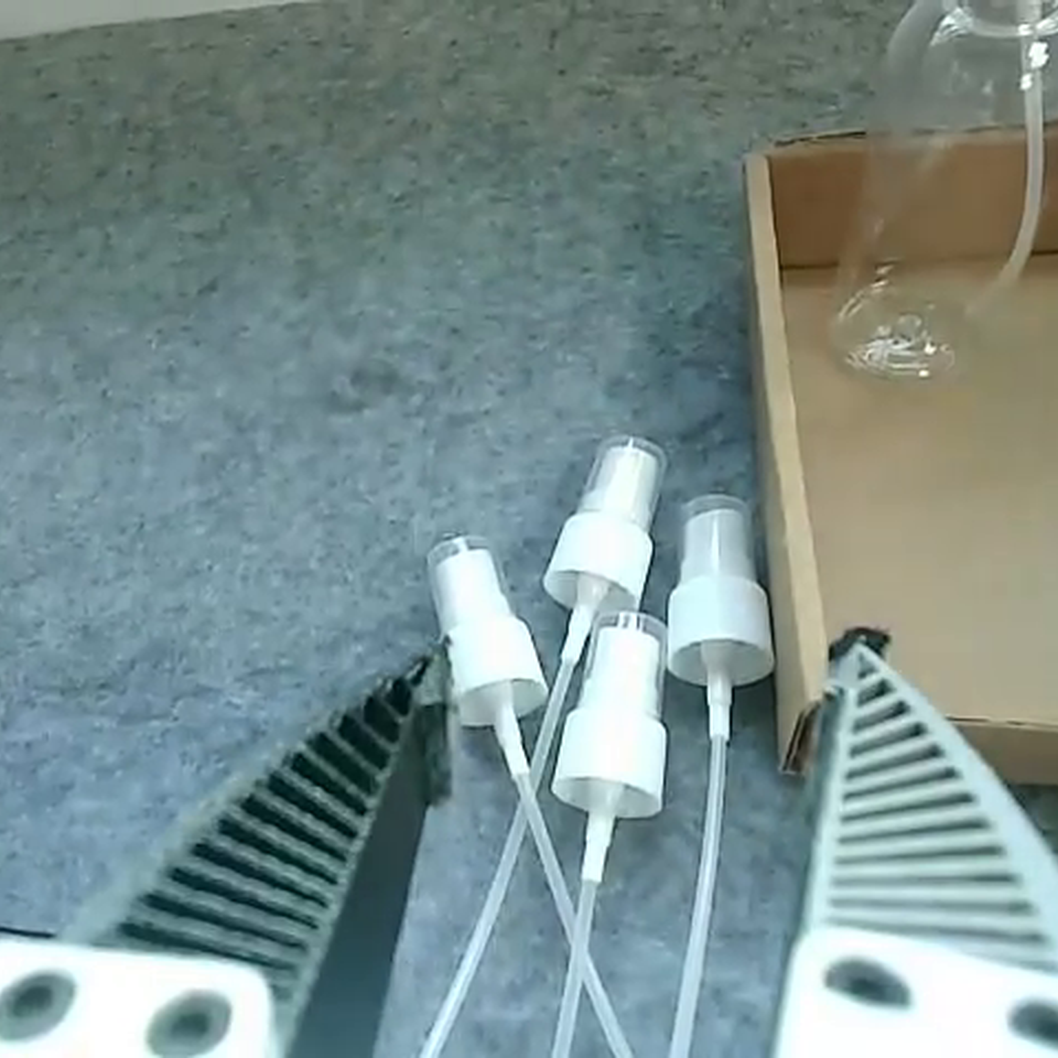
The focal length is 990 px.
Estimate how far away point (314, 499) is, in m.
0.27
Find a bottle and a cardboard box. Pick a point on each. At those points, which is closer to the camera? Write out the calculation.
Bottle: at (975, 67), depth ~ 19.1 cm
Cardboard box: at (959, 516), depth ~ 23.7 cm
Compare the depths: 19.1 < 23.7
Answer: bottle
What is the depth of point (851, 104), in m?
0.32
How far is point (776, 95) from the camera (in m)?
0.33
